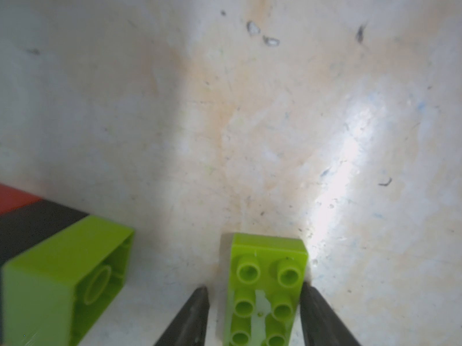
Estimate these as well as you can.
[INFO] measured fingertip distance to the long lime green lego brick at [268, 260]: 30 mm
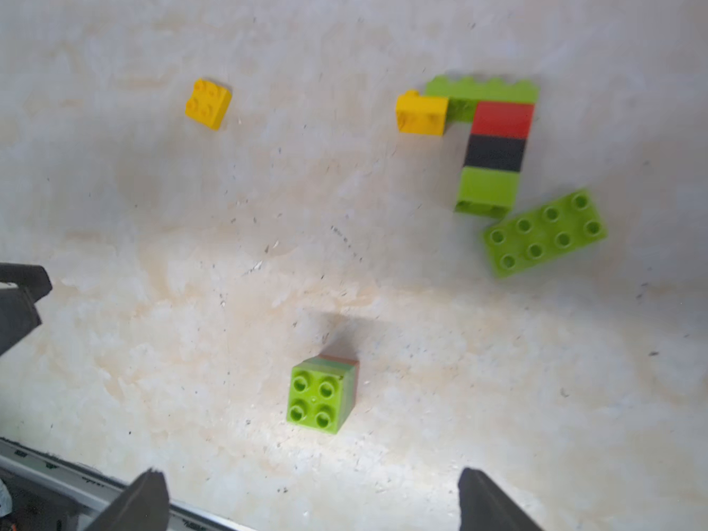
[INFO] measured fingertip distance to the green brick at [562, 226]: 209 mm
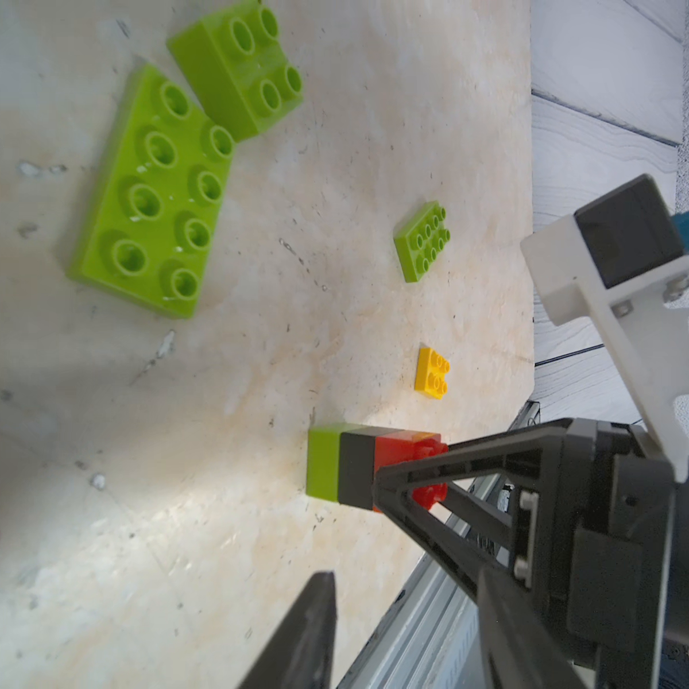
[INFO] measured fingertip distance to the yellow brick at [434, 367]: 206 mm
